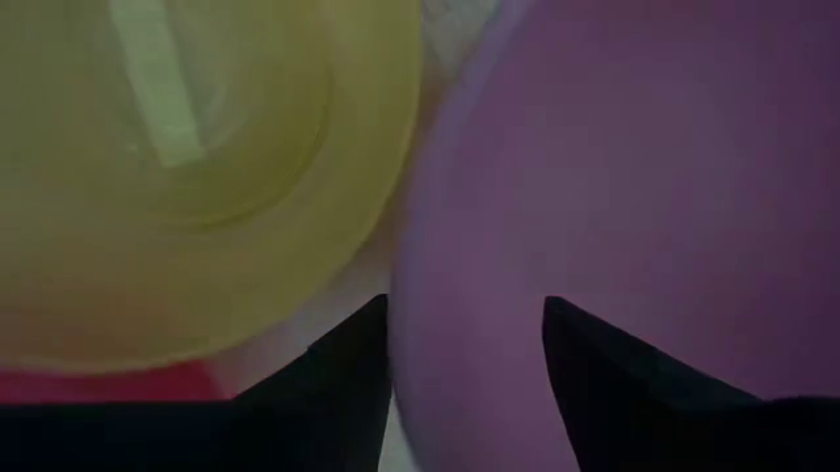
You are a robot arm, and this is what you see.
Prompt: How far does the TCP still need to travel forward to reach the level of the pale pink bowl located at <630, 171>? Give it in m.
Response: 0.037 m

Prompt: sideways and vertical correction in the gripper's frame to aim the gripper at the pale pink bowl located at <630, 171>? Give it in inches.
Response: 2.2 in to the right and 1.1 in up

